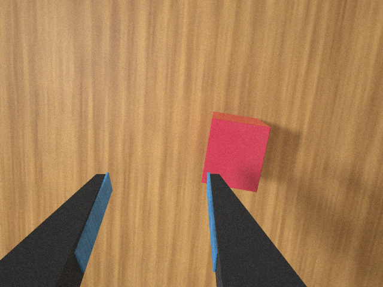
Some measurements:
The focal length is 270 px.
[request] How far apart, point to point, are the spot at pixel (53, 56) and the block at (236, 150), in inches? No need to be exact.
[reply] 7 in
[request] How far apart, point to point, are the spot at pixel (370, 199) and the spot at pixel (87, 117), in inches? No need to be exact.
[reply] 10 in
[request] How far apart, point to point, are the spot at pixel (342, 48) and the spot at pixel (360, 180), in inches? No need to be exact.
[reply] 4 in
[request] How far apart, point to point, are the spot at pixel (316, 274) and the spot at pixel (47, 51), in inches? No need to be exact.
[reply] 12 in
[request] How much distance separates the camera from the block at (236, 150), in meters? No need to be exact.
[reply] 0.17 m
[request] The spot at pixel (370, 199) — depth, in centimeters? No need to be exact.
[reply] 22 cm
